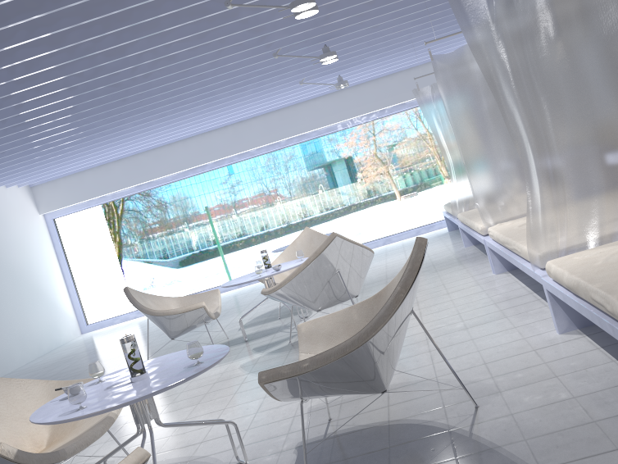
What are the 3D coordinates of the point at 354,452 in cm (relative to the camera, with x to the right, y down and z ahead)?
(19, 90, 297)

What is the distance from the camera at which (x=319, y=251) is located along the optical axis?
5201mm

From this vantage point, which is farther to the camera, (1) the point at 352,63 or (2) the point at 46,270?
(2) the point at 46,270

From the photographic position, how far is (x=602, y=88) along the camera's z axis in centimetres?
363

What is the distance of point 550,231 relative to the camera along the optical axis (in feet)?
12.1

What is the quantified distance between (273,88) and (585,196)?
20.0 feet

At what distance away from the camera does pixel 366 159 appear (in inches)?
501

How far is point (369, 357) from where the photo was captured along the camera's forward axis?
273cm

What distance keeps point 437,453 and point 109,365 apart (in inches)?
214

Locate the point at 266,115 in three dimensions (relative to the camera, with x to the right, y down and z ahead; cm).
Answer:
(-64, -178, 1106)

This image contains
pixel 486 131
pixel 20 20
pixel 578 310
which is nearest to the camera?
pixel 578 310

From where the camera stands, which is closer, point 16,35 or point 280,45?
point 16,35

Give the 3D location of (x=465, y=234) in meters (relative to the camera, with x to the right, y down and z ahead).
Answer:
(1.75, 0.02, 8.06)

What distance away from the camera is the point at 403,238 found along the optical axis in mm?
11124

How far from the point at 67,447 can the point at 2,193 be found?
8299mm

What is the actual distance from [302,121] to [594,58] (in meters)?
7.58

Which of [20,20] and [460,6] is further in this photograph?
[20,20]

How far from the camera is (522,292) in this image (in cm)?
494

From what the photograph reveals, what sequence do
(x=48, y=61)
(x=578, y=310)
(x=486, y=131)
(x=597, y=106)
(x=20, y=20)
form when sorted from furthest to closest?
(x=486, y=131), (x=48, y=61), (x=20, y=20), (x=597, y=106), (x=578, y=310)

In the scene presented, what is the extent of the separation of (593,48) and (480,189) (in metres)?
2.36

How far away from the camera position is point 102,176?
11397mm

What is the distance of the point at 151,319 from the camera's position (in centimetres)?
622

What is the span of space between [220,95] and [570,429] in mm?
6797
